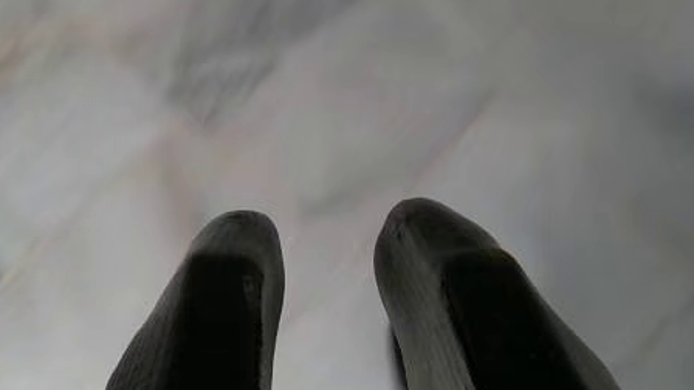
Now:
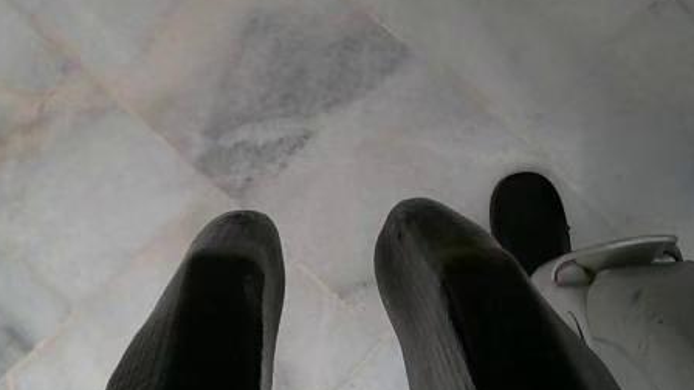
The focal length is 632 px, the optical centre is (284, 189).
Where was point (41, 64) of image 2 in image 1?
[15, 3]
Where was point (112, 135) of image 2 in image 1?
[83, 69]
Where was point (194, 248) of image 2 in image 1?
on the gripper
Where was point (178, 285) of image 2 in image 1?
on the gripper
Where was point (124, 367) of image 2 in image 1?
on the gripper
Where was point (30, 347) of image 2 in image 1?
out of view
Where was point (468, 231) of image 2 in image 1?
on the gripper
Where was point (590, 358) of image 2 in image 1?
on the gripper
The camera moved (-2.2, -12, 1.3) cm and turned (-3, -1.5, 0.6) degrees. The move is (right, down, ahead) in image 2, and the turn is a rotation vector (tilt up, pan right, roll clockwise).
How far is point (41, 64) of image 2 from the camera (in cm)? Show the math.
Same point in image 1: (15, 3)
Lens distortion: small
Without the rotation = (15, 3) rotated by (3, 1.5, -0.6) degrees = (28, -29)
Shift in y = -29 − 64 = -93 px
Pixels from centre = -29 − 189 = -218 px
Depth = (focal length × move down − pixels from centre × move ahead) / shift = (632 × (-12) − (-218) × 1.3) / (-93) = (-7584 − (-283.4)) / (-93) = -7300.6 / (-93) = 78.5 cm
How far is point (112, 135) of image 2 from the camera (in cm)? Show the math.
Same point in image 1: (83, 69)
Lens distortion: small
Without the rotation = (83, 69) rotated by (3, 1.5, -0.6) degrees = (98, 37)
Shift in y = 37 − 135 = -98 px
Pixels from centre = 37 − 189 = -152 px
Depth = (focal length × move down − pixels from centre × move ahead) / shift = (632 × (-12) − (-152) × 1.3) / (-98) = (-7584 − (-197.6)) / (-98) = -7386.4 / (-98) = 75.4 cm
